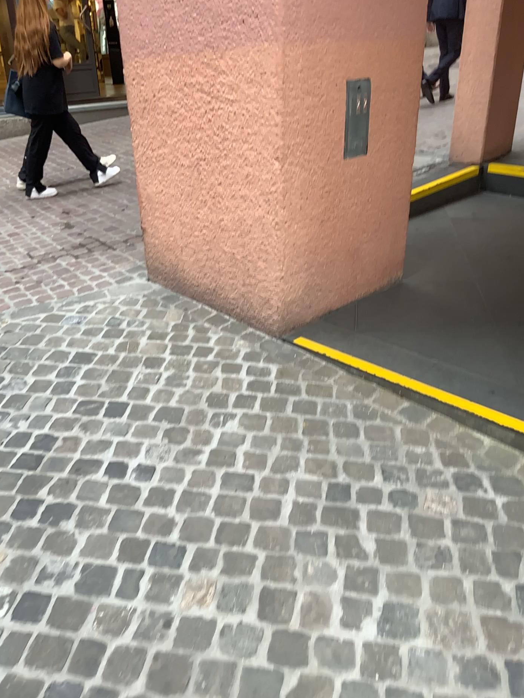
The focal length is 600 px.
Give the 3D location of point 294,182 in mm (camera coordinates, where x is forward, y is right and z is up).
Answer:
(2404, 130, 671)

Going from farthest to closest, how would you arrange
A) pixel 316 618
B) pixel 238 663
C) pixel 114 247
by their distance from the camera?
pixel 114 247 → pixel 316 618 → pixel 238 663

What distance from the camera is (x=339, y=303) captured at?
2844 millimetres

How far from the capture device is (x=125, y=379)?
95.6 inches

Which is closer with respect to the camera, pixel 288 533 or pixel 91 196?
pixel 288 533

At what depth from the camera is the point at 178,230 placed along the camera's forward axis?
113 inches

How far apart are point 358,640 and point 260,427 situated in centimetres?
84

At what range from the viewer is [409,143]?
9.17 feet

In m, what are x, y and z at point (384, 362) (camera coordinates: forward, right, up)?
(2.41, 0.49, -0.05)

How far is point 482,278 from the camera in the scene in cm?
319

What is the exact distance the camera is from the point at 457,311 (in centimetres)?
282

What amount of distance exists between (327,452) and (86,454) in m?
0.83

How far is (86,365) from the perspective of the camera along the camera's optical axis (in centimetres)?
252

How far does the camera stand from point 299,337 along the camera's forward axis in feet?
8.71

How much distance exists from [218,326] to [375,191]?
0.96 meters

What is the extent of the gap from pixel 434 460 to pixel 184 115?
1.74 metres

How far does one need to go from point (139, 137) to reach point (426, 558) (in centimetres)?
223

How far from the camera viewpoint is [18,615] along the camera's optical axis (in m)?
1.55

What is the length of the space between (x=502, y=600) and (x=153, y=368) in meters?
1.53

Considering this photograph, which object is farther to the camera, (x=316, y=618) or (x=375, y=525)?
(x=375, y=525)

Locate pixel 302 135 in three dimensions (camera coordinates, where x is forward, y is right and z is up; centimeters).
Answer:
(233, 16, 84)

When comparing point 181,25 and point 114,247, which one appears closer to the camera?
point 181,25

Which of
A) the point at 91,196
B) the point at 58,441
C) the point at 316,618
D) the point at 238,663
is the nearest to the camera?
the point at 238,663
